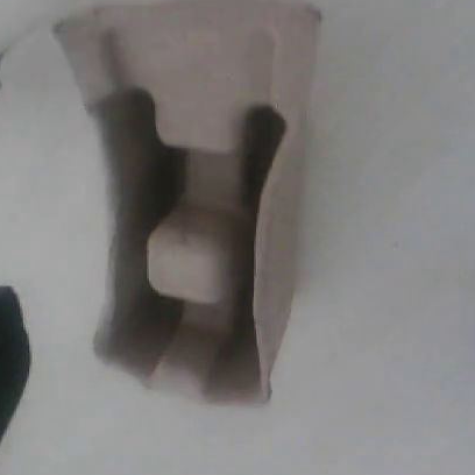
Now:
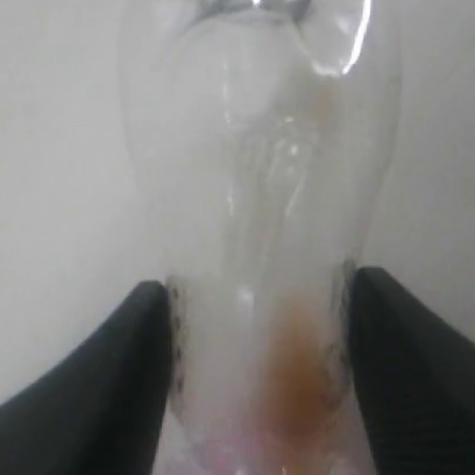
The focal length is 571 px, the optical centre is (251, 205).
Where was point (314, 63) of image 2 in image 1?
out of view
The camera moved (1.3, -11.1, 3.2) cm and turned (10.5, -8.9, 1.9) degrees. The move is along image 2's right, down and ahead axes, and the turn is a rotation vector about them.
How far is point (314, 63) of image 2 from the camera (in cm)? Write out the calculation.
Same point in image 1: out of view, so can't triangulate
Depth: about 16.3 cm
